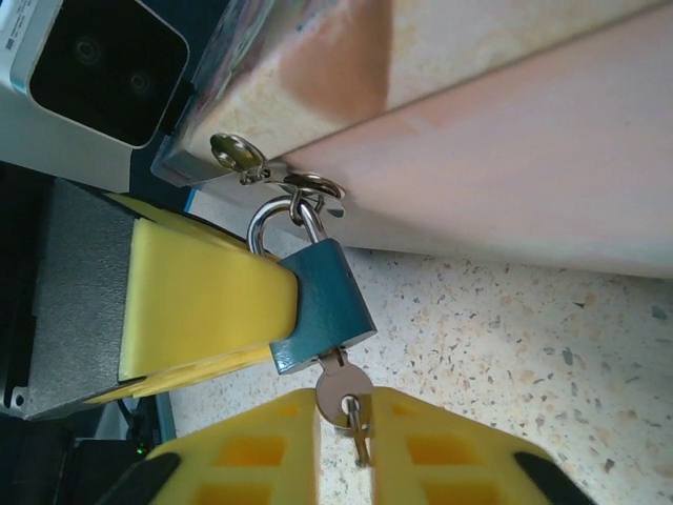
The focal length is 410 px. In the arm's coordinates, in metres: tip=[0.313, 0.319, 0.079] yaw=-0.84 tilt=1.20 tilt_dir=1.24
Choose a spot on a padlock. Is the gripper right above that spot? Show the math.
Padlock: pixel (325, 300)
Spot straight below the gripper: (344, 409)
Offset right in the image ~ 0.007 m (as if seen from straight overhead; perspective puts the point's pixel left of the landing spot)
Offset up in the image ~ 0.022 m
Image right, in the arm's axes = (cos(yaw), sin(yaw)) = (cos(-0.84), sin(-0.84)) = (0.667, -0.745)
Image up, in the arm's axes = (-sin(yaw), cos(yaw)) = (0.745, 0.667)
Move = offset right * image right + offset up * image up = 0.007 * (0.667, -0.745) + 0.022 * (0.745, 0.667) = (0.021, 0.009) m
New position = tip + move = (0.313, 0.319) + (0.021, 0.009) = (0.334, 0.328) m
Length of the move = sqrt(0.021**2 + 0.009**2) = 0.023 m
Lined up (within 0.02 m)? 0.023 >= 0.02, so no
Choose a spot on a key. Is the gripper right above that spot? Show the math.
Key: pixel (342, 388)
Spot straight below the gripper: (344, 409)
Offset right in the image ~ 0.003 m
Offset up in the image ~ 0.004 m
Image right, in the arm's axes = (cos(yaw), sin(yaw)) = (cos(-0.84), sin(-0.84)) = (0.667, -0.745)
Image up, in the arm's axes = (-sin(yaw), cos(yaw)) = (0.745, 0.667)
Move = offset right * image right + offset up * image up = 0.003 * (0.667, -0.745) + 0.004 * (0.745, 0.667) = (0.005, 0.000) m
New position = tip + move = (0.313, 0.319) + (0.005, 0.000) = (0.318, 0.319) m
Length of the move = sqrt(0.005**2 + 0.000**2) = 0.005 m
Lined up (within 0.02 m)? 0.005 < 0.02, so yes
